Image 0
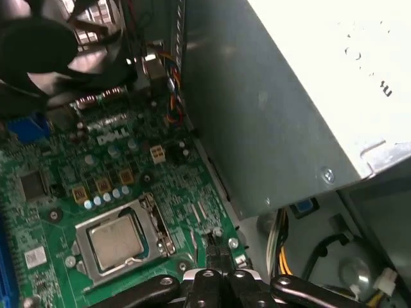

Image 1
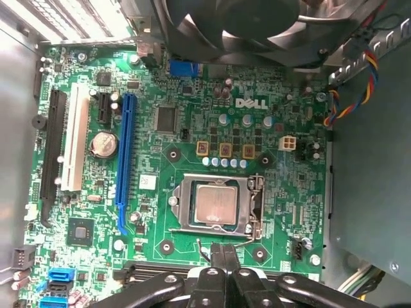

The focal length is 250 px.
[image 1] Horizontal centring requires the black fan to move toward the left.
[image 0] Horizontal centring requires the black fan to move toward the right.
